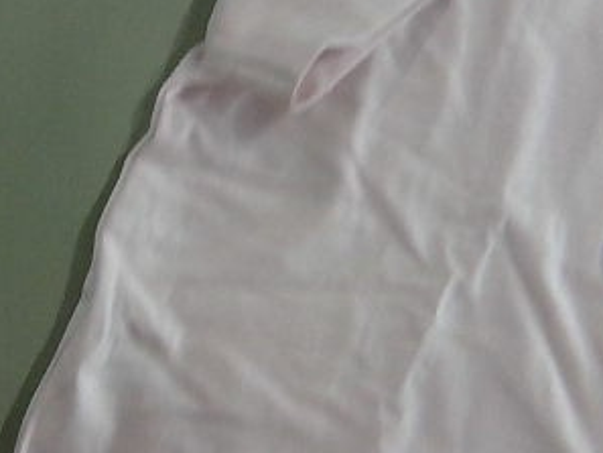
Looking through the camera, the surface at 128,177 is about 26.4 cm away.
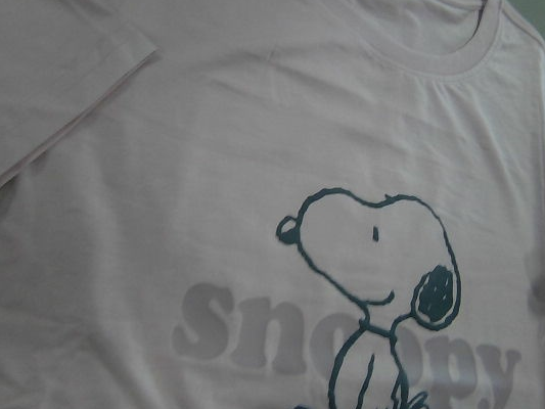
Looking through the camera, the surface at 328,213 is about 26.3 cm away.
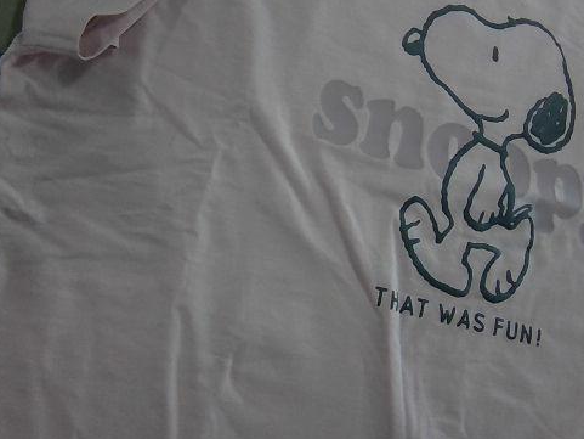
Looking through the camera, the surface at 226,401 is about 26.8 cm away.
